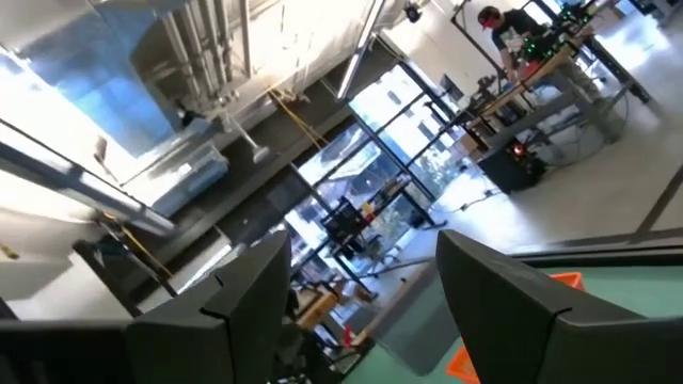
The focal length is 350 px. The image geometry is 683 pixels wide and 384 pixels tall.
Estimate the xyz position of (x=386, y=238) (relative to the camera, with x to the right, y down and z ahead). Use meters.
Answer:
(0.630, 0.636, 4.582)

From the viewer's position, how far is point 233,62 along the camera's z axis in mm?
3829

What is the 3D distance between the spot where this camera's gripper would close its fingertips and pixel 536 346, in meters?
0.05

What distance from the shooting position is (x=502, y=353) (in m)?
0.07

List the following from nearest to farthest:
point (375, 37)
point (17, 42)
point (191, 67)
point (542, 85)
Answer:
1. point (17, 42)
2. point (542, 85)
3. point (191, 67)
4. point (375, 37)

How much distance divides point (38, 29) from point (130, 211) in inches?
78.01

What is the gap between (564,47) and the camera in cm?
286.8

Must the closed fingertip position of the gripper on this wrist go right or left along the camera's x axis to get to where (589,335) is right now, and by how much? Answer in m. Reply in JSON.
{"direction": "right", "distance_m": 0.028}

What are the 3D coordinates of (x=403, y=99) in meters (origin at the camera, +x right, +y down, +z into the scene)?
(0.920, -1.280, 4.924)

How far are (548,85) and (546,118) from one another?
0.38 meters

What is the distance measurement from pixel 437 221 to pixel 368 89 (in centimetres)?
209.5

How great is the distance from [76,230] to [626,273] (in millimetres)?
4456

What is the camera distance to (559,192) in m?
2.85

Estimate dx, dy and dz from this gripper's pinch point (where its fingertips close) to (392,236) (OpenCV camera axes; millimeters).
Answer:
(691, 591, 4482)

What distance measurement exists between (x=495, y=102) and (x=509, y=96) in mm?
198

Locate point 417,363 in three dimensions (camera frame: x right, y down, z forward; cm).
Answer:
(12.1, 26.6, 53.0)

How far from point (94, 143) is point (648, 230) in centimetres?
413.7

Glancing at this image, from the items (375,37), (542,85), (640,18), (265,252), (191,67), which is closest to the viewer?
(265,252)

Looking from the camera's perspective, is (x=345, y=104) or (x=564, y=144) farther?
(x=345, y=104)

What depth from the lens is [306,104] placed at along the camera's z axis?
5.03 metres

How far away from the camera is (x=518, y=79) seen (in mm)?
3221

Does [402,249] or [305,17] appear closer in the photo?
[305,17]

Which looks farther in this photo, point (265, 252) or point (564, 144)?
point (564, 144)

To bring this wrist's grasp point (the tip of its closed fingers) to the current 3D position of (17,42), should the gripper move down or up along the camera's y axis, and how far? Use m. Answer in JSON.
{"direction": "up", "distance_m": 0.915}

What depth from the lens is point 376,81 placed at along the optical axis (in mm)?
5028

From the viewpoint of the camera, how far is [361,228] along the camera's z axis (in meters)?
4.58

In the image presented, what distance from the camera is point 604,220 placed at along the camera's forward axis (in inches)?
81.87
